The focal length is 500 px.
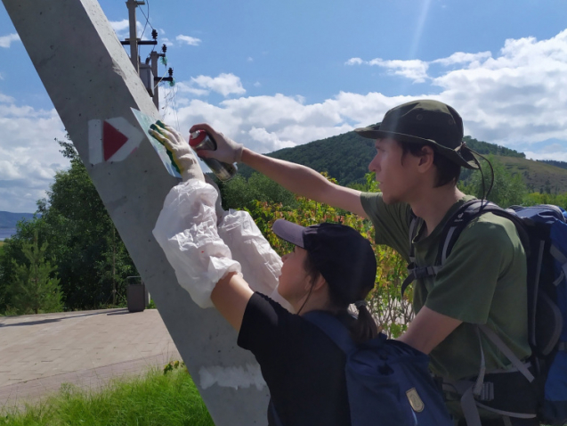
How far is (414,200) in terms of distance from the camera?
1641mm

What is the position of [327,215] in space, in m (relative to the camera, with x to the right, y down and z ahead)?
(0.47, 0.02, 5.33)

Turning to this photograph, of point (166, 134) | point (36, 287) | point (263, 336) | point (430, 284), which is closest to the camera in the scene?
point (263, 336)

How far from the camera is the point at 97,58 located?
2.29 meters

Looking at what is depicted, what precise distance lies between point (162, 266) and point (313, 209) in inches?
131

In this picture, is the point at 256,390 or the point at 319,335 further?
the point at 256,390

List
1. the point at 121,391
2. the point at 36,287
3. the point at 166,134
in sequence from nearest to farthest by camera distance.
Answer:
the point at 166,134, the point at 121,391, the point at 36,287

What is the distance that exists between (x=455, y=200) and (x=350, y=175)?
71.4m

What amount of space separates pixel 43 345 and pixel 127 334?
5.02 ft

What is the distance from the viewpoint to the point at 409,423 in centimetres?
112

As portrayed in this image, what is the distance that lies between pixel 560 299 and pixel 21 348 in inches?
383

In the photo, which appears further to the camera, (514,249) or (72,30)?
(72,30)

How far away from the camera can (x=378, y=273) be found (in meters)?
4.58

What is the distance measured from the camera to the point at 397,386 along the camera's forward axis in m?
1.14

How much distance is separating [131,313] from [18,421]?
990cm

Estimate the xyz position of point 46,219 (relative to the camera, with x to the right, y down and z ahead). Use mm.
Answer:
(-11653, 332, 24726)

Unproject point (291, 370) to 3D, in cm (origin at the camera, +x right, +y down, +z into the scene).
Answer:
(2, 39, 125)

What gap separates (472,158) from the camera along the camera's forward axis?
1.62 meters

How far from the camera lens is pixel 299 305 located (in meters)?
1.46

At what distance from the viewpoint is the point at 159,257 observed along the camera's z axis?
7.64ft

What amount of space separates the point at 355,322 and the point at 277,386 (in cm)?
27

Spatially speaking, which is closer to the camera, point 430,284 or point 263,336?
point 263,336

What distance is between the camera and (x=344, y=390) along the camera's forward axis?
1.23 metres
